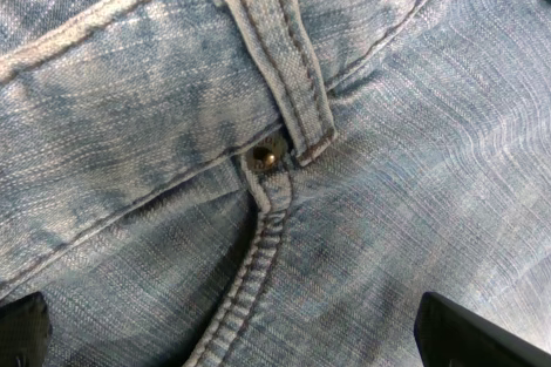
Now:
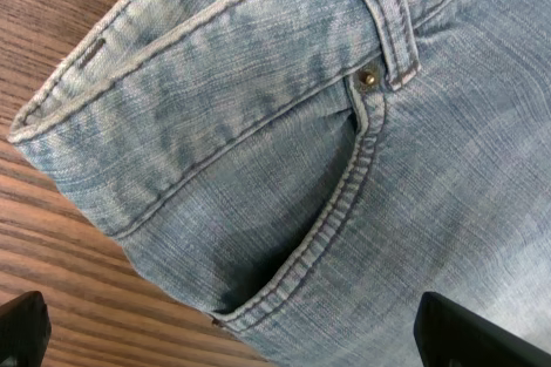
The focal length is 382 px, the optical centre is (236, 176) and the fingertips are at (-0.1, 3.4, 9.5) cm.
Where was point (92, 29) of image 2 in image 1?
out of view
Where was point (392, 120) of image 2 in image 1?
[302, 195]
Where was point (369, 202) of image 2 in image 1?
[280, 290]
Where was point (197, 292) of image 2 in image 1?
out of view
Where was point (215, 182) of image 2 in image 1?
[58, 287]
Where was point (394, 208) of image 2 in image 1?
[312, 294]
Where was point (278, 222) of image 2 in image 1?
[159, 326]
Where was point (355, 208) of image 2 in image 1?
[262, 299]
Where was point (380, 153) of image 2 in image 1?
[291, 229]
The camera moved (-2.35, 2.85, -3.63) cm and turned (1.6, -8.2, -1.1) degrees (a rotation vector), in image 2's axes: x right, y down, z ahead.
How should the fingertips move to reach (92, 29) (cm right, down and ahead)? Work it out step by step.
In image 1: out of view, so can't triangulate
Estimated depth ≈ 10.4 cm
Right of the camera = (x − centre x) × depth / focal length = (92 − 236) × 10.4 / 382 = -3.9 cm
Down from the camera = (y − centre y) × depth / focal length = (29 − 176) × 10.4 / 382 = -4.0 cm
From the fingertips = (right, down, depth) − fingertips = (-3.9, -4.0, 10.4) − (-0.1, 3.4, 9.5) = (-3.8, -7.4, 0.9) cm
Between the fingers? no
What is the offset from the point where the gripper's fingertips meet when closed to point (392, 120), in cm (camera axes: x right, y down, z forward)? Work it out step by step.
In image 1: (302, 195)
Lens distortion: small
With the camera's turn undone = (302, 195) rotated by (-1.6, 8.2, 1.1) degrees = (360, 208)
Shift in y = 208 − 120 = 88 px
Pixels from centre = 208 − 176 = 32 px
Depth = (focal length × move down − pixels from centre × move ahead) / shift = (382 × 2.85 − 32 × (-3.63)) / 88 = (1088.7 − (-116.16)) / 88 = 1204.86 / 88 = 13.7 cm
Right of the camera = (x − centre x) × depth / focal length = (392 − 236) × 13.7 / 382 = 5.6 cm
Down from the camera = (y − centre y) × depth / focal length = (120 − 176) × 13.7 / 382 = -2.0 cm
From the fingertips = (right, down, depth) − fingertips = (5.6, -2.0, 13.7) − (-0.1, 3.4, 9.5) = (5.7, -5.4, 4.2) cm
Between the fingers? no
